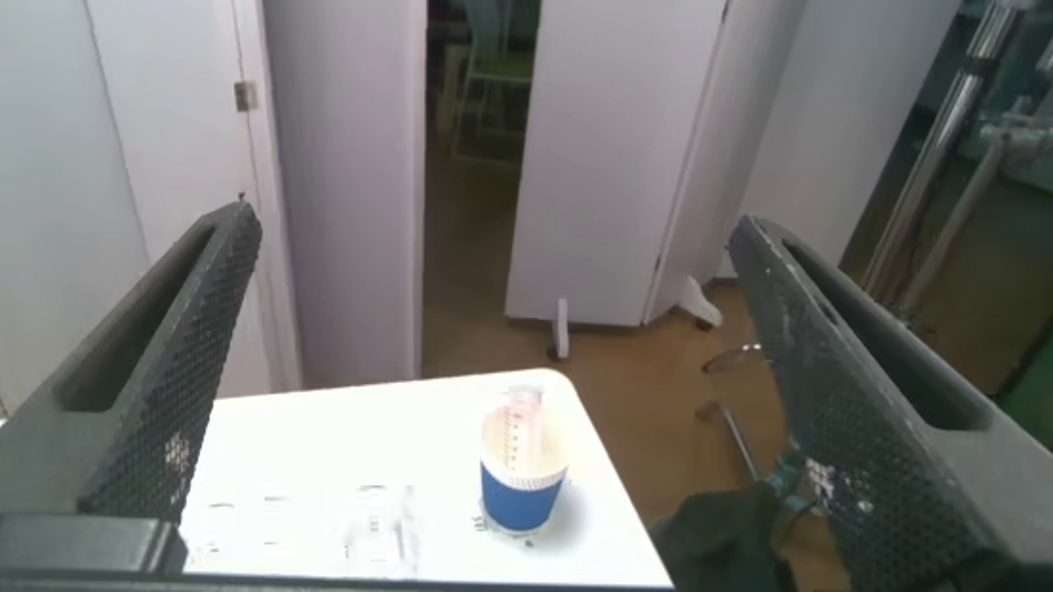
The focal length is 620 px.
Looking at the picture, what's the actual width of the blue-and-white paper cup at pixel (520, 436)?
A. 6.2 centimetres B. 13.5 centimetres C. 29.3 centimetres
A
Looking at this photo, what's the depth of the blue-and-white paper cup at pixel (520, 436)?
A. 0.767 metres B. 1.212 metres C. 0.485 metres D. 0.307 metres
C
